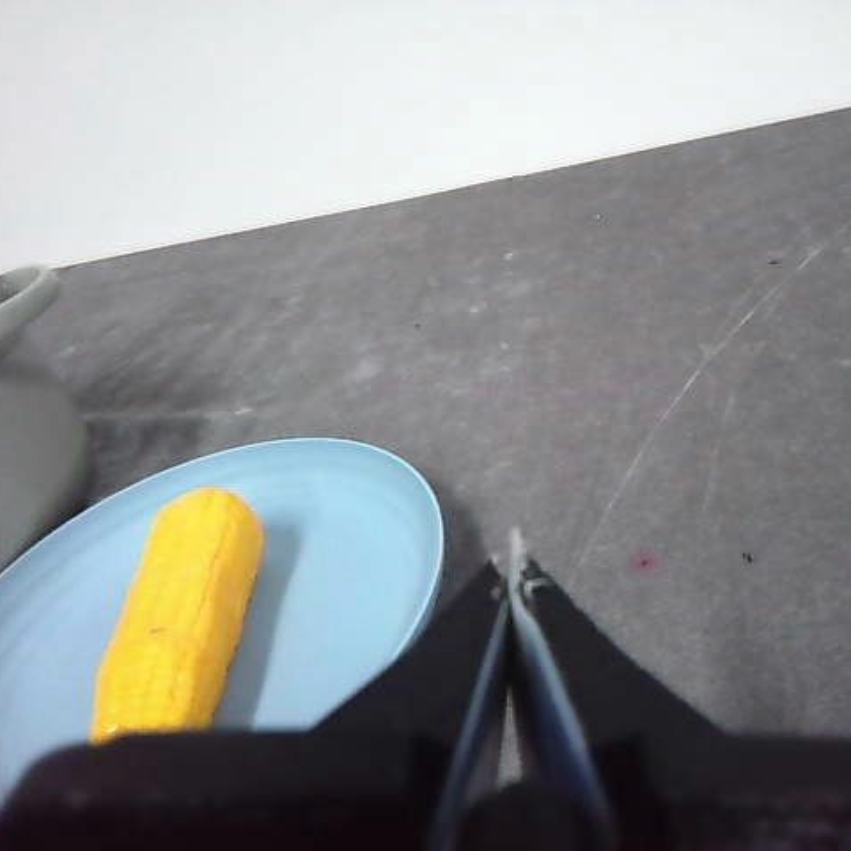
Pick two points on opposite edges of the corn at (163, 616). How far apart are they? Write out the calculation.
True size ~ 4.1 cm
Endpoints: (123, 604), (238, 640)
Size in pixels = sqrt((238 - 123)**2 + (640 - 604)**2) = 121 px
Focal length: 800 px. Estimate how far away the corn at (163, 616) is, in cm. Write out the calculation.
Depth = focal length * true size / size in pixels = 800 * 4.1 / 121 = 27.1 cm
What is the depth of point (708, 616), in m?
0.268
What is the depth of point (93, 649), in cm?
31.5
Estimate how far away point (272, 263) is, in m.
0.690
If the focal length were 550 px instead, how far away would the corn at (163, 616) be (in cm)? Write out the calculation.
Depth = focal length * true size / size in pixels = 550 * 4.1 / 121 = 18.6 cm
